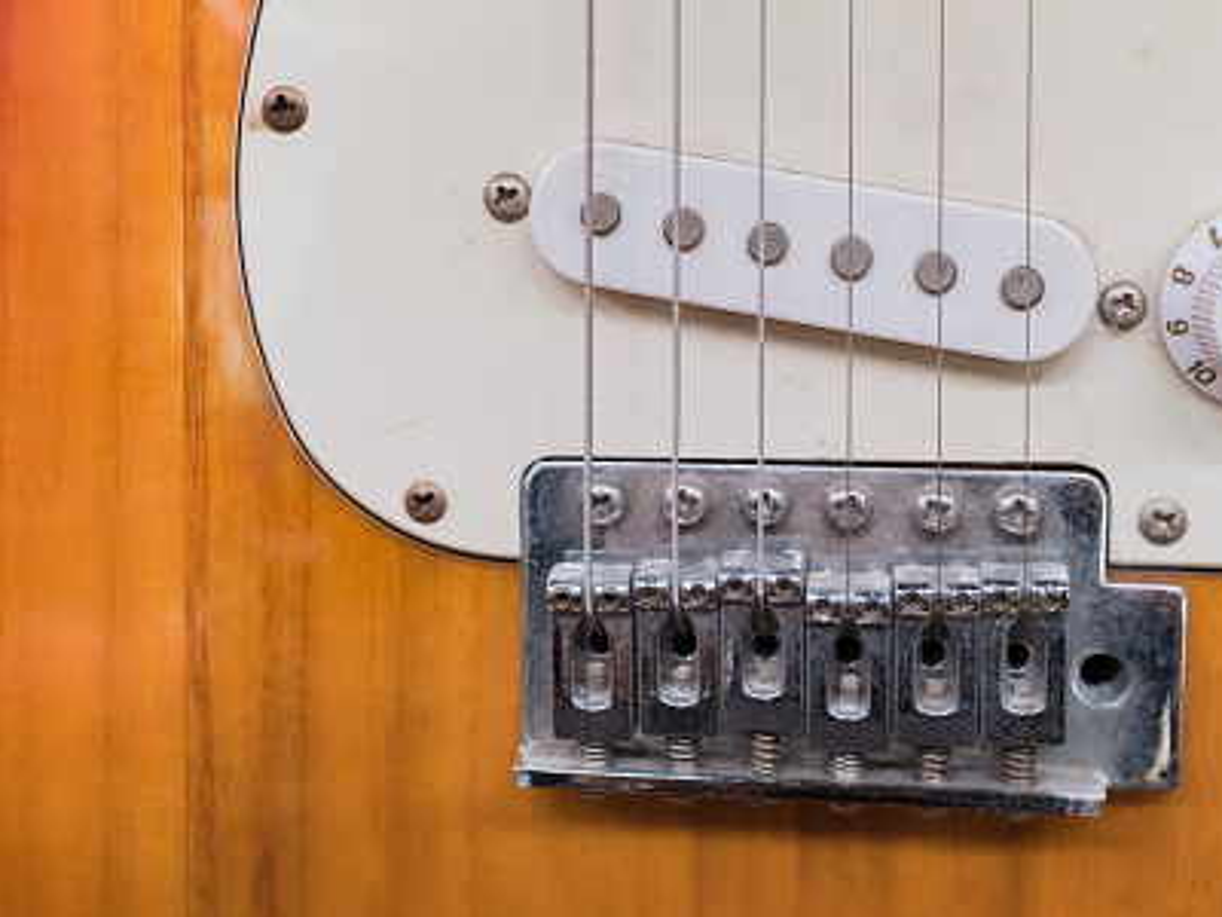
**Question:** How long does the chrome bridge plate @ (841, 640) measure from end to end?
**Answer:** About 8.1 cm

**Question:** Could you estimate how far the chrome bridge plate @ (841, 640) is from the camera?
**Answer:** About 24.6 cm

